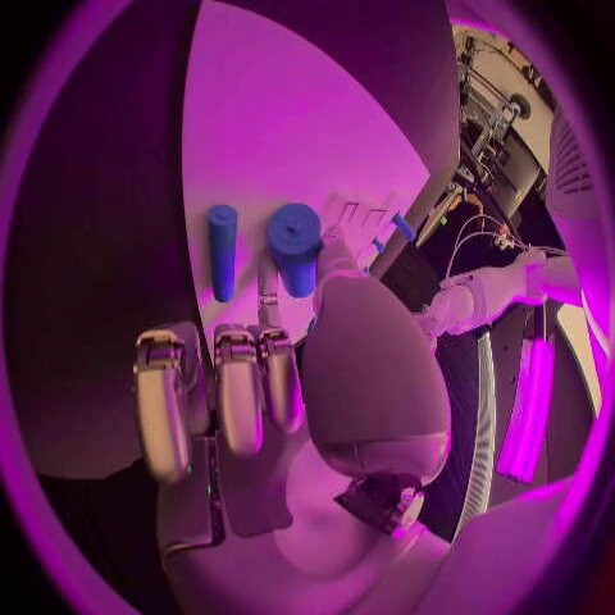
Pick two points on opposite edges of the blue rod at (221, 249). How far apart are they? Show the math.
Real span ≈ 4.9 cm
Opposite edges: (221, 205), (221, 301)
Span in the image = 301 - 205 = 96 px
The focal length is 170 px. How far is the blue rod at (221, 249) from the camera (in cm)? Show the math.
Distance = focal length × real span / span in the image = 170 × 4.9 / 96 = 8.7 cm
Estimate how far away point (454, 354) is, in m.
1.505
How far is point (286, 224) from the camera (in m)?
0.100
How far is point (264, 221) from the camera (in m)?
0.104
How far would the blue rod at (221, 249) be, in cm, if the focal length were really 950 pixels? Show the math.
Distance = focal length × real span / span in the image = 950 × 4.9 / 96 = 48.5 cm
